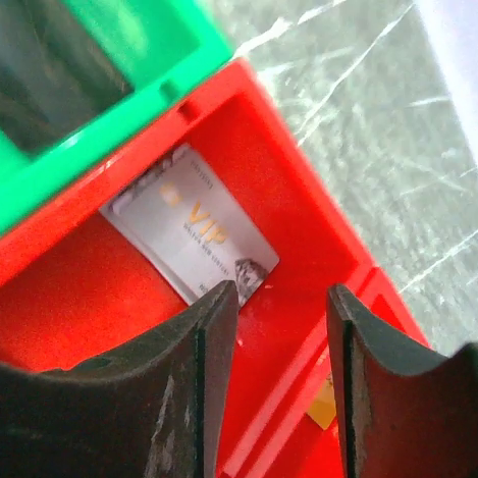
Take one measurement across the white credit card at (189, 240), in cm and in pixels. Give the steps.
Actual size ≈ 5.8 cm
Edge pixels: (158, 270), (233, 199)
Size in pixels = √((233 - 158)² + (270 - 199)²) = 103 px
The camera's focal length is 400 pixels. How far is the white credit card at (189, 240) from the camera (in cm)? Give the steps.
Depth = focal length · actual size / size in pixels = 400 · 5.8 / 103 = 22.5 cm
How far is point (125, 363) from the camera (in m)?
0.07
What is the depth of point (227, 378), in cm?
12.6
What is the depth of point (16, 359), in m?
0.18
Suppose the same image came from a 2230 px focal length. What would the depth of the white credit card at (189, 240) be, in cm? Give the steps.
Depth = focal length · actual size / size in pixels = 2230 · 5.8 / 103 = 125.6 cm
